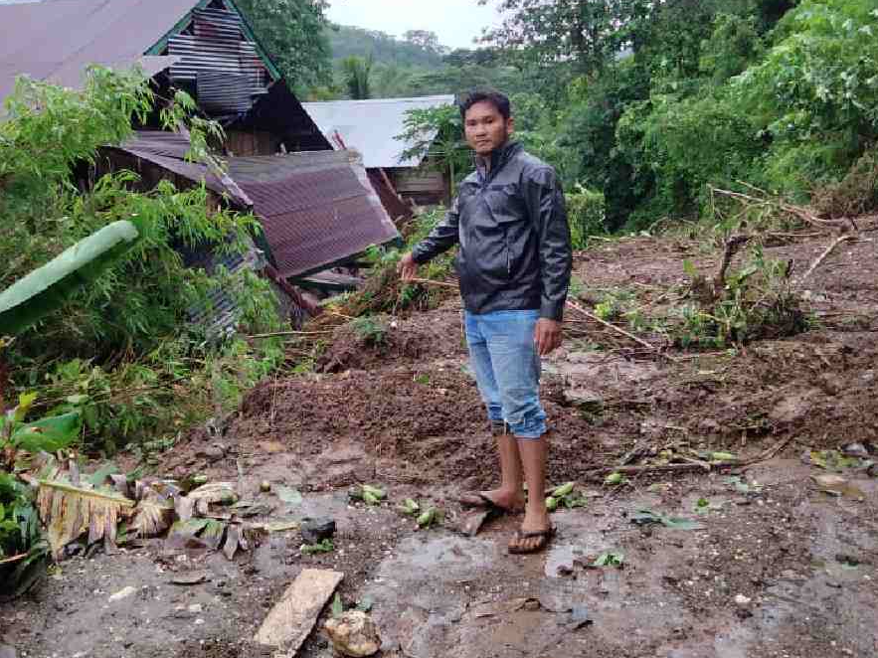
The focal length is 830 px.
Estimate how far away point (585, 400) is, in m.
4.992
